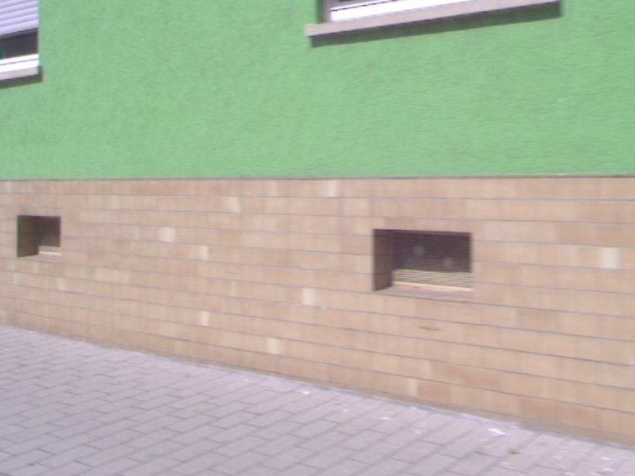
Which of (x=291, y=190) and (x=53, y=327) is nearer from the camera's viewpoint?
(x=291, y=190)

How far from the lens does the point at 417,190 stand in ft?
16.9

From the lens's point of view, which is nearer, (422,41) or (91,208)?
(422,41)

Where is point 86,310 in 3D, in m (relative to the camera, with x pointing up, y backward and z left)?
(-0.60, -7.55, 2.01)

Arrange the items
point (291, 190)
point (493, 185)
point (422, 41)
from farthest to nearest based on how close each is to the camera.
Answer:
1. point (291, 190)
2. point (422, 41)
3. point (493, 185)

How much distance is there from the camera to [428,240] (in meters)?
5.33

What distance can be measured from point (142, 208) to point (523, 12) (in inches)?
145

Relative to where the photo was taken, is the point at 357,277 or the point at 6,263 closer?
the point at 357,277

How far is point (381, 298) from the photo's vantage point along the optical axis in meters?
5.39

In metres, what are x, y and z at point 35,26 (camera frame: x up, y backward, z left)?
(2.00, -8.21, 2.73)

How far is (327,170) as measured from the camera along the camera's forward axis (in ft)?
18.8

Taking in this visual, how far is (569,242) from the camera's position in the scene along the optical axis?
4.50 meters

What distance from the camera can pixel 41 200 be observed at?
7972mm

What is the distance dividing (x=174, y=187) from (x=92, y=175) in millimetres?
1202

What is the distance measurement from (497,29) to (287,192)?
6.26 feet

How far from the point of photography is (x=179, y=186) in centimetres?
665

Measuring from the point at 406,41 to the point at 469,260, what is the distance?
140 centimetres

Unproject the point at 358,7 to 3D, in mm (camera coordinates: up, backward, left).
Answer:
(1540, -5643, -291)

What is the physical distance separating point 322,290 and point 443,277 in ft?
2.90

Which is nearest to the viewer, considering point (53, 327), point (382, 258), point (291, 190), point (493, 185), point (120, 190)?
point (493, 185)

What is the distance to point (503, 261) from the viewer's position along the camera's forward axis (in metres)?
4.77

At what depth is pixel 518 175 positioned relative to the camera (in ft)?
15.5

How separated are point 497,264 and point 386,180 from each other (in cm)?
95
